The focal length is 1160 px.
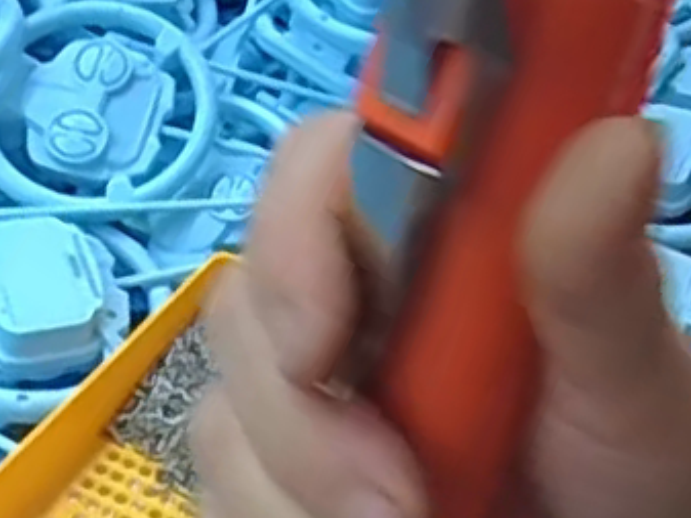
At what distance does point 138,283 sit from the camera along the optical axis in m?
0.491

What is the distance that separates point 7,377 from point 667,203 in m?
0.323

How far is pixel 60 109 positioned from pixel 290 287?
366 millimetres

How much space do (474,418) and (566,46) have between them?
0.061 meters

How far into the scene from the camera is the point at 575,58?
0.161 meters

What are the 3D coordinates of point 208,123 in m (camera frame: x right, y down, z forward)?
(-0.063, -0.063, 0.535)

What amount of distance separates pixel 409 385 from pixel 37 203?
1.145 ft

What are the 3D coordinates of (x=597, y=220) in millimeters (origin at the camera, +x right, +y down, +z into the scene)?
(33, -5, 150)

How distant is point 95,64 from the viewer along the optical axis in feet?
1.713

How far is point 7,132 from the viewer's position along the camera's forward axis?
0.515 metres

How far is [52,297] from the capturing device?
45.1cm

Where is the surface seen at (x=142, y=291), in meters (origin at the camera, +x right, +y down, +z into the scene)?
(-0.085, 0.013, 0.499)

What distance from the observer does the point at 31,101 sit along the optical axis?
1.686 feet

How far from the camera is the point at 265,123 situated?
55.4cm

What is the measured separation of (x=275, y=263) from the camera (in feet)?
0.571

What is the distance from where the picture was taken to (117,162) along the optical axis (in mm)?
513
